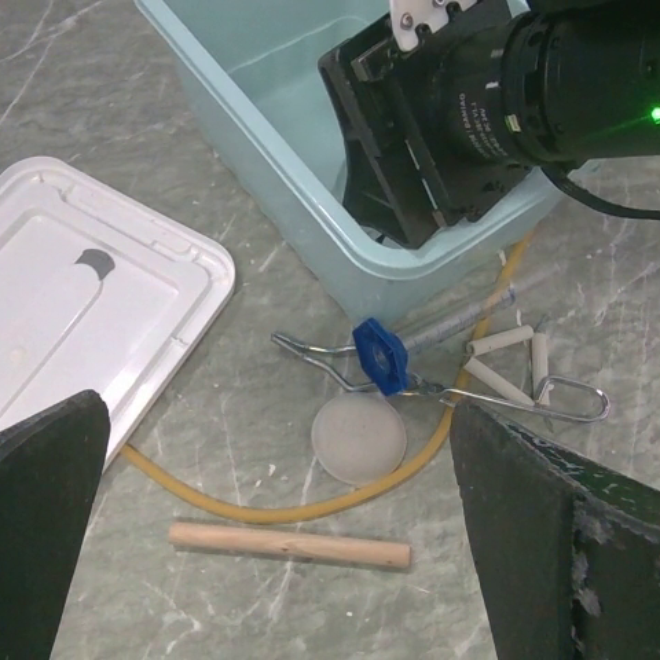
Query: If the camera image were mistakenly flipped horizontally, would the white lid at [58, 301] appear to the left or right of the gripper?
Result: right
Query: To get the white lid out of the picture by the longest sideways route, do I slide it right or left?
Result: right
